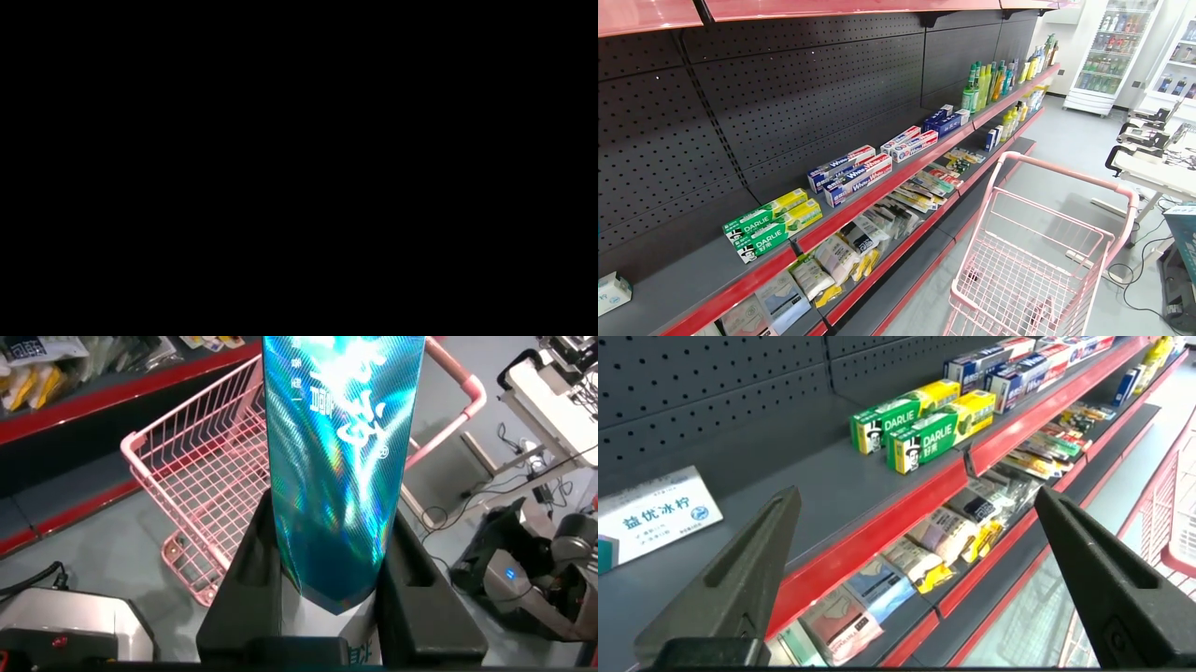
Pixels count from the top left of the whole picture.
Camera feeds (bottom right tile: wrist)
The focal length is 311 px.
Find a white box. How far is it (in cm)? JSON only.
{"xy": [654, 518], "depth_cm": 30.3}
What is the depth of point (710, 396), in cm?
46.4
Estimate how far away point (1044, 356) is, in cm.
53.4
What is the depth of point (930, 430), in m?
0.378
